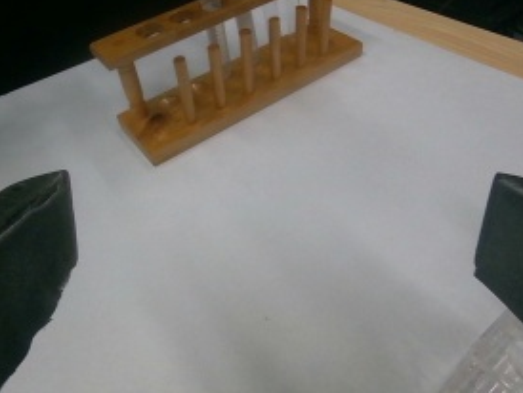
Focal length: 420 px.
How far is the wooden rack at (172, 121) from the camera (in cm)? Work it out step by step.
Real size: about 19.6 cm
Opposite edges: (128, 102), (329, 20)
Size in pixels = sqrt((329 - 128)^2 + (102 - 20)^2) = 217 px
Distance from the camera = focal length * real size / size in pixels = 420 * 19.6 / 217 = 37.9 cm
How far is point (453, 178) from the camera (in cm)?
29.2
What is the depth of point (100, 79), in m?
0.44
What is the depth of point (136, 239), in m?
0.28
